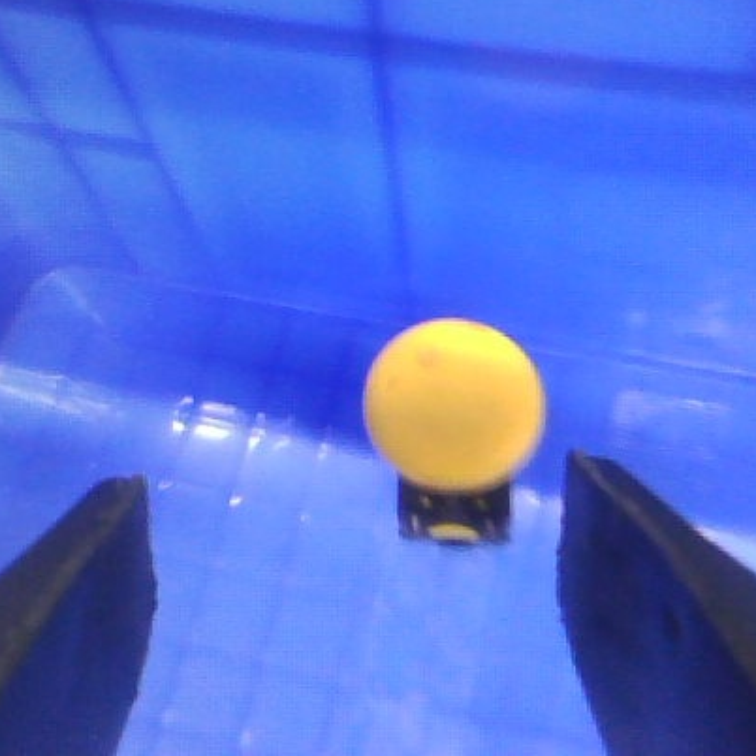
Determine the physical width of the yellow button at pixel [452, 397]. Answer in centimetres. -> 3.8 cm wide.
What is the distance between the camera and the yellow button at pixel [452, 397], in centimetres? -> Roughly 20.0 cm from the viewpoint.
